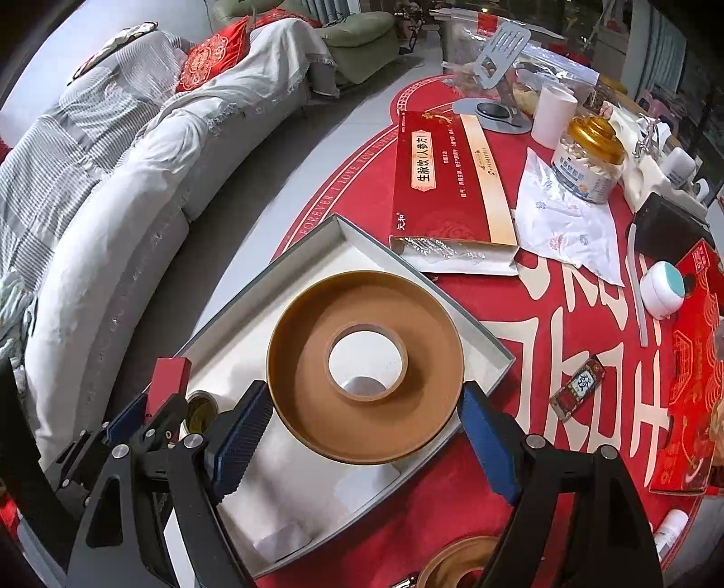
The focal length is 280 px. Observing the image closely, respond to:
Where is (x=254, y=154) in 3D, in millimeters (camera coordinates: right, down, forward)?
(-537, -751, 1120)

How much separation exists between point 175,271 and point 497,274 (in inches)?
42.05

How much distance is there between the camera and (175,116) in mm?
583

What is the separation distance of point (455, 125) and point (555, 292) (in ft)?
0.90

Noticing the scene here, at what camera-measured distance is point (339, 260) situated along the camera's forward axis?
0.898 feet

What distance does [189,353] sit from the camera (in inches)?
9.02

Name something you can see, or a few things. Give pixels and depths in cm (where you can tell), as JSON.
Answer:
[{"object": "white cup", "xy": [554, 118], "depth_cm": 27.0}, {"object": "long red carton", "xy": [434, 180], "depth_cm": 27.8}, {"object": "large brown tape roll", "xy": [364, 380]}, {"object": "small white-and-teal pot", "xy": [663, 289]}, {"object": "gold-lidded jar", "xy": [588, 158]}]

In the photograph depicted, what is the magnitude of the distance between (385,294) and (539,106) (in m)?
0.44

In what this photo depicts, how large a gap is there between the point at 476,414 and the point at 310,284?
20.9 centimetres

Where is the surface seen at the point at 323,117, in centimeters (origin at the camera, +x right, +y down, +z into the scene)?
(-22.1, -101.0, 120.6)

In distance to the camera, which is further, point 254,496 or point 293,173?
point 293,173

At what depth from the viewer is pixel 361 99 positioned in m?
1.27

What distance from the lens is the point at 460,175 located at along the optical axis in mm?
278

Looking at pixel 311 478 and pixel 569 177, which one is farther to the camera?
pixel 569 177

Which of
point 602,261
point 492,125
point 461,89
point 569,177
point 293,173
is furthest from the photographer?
point 293,173

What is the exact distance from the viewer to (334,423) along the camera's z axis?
0.11 m

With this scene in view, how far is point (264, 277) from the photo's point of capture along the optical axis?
0.25 meters

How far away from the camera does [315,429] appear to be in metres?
0.11
